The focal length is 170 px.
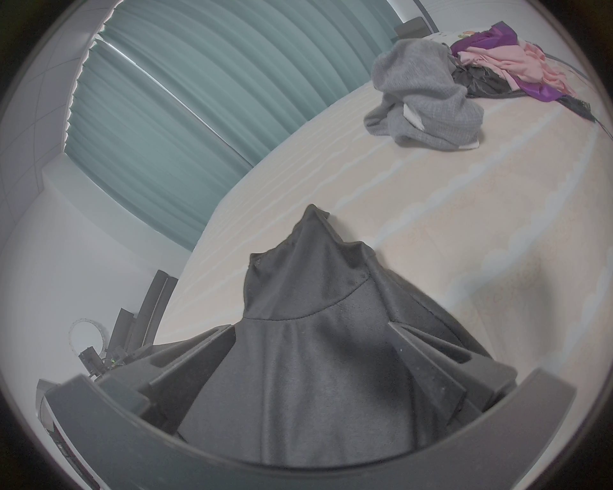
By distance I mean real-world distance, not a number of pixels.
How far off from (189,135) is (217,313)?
1.630 meters

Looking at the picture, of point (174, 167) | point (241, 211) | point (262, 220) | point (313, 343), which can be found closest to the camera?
point (313, 343)

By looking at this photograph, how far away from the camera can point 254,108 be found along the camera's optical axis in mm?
1008

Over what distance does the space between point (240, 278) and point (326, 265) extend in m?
0.201

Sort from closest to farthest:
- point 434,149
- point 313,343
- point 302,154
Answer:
point 313,343, point 434,149, point 302,154

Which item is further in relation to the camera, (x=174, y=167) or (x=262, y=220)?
(x=174, y=167)

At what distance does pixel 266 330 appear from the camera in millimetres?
157

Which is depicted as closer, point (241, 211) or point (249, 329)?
point (249, 329)

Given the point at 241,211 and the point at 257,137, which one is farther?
the point at 257,137

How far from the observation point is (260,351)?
0.151 metres

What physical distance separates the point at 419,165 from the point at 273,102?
4.390 feet

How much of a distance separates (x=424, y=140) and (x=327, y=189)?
151 mm

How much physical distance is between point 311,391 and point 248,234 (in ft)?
1.102

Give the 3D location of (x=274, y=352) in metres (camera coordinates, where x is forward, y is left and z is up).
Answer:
(0.134, 0.030, -0.099)

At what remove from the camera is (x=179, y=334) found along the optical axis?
1.141ft

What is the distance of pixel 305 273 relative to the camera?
0.148 m

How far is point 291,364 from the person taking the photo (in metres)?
0.122

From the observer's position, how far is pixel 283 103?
0.998 m

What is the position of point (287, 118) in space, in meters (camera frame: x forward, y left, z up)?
(1.085, 0.155, 0.973)

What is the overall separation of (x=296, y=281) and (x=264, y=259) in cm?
7.7

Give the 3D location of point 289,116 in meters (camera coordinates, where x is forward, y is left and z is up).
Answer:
(1.076, 0.138, 0.984)

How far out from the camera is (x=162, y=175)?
1341 millimetres

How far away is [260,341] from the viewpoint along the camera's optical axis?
0.157 m
